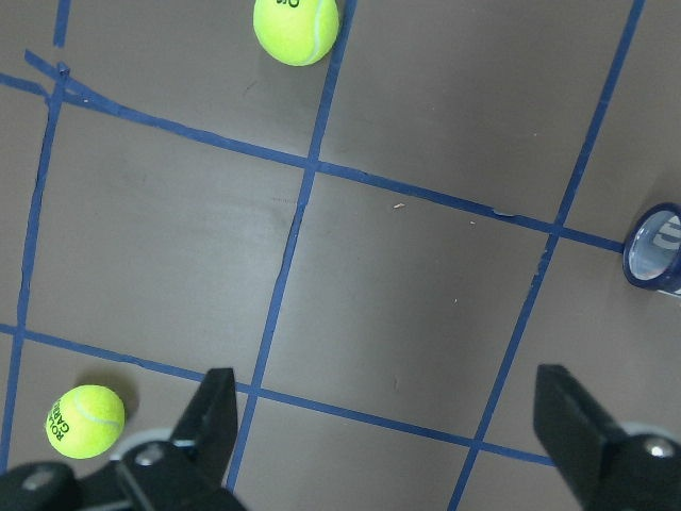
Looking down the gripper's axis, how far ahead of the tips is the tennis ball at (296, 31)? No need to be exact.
0.25 m
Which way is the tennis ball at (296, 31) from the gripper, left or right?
Left
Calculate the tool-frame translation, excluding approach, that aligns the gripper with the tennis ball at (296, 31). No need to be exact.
0.06 m to the left, 0.16 m up
